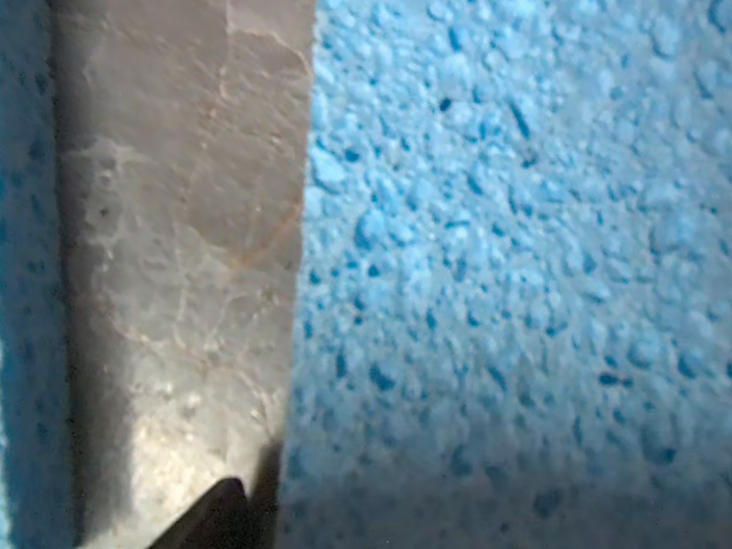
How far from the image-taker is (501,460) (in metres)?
0.084

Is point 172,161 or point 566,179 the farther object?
point 172,161

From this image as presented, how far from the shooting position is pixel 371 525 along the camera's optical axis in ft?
0.291

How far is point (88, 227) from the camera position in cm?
11.7

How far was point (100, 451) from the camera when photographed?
0.118 m

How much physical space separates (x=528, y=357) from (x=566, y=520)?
2.0cm

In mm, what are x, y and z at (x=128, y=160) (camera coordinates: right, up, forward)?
(-38, 19, 115)

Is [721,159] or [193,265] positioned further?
[193,265]

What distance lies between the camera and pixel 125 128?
0.115 m

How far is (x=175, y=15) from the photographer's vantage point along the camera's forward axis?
4.43 inches

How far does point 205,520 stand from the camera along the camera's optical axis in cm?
9.7

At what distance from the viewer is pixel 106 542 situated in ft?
0.389

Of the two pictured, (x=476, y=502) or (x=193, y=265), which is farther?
(x=193, y=265)

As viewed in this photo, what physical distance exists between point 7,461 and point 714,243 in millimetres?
103

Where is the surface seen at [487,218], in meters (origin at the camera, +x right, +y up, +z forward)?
(0.017, 0.007, 0.083)

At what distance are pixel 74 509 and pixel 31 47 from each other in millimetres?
70

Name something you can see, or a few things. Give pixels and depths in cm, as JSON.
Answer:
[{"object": "light blue sponge", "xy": [561, 219], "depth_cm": 8.0}]
